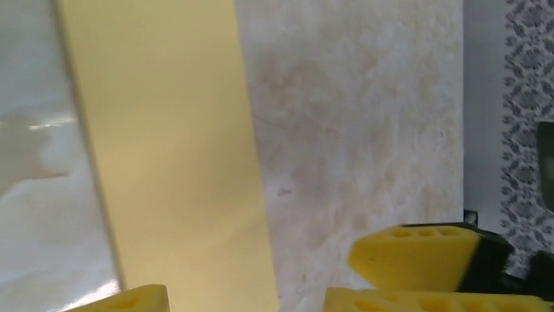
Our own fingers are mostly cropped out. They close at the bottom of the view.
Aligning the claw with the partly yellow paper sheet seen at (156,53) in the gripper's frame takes 0.041 m to the left and 0.045 m up.
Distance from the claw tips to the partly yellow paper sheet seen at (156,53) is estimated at 0.121 m.
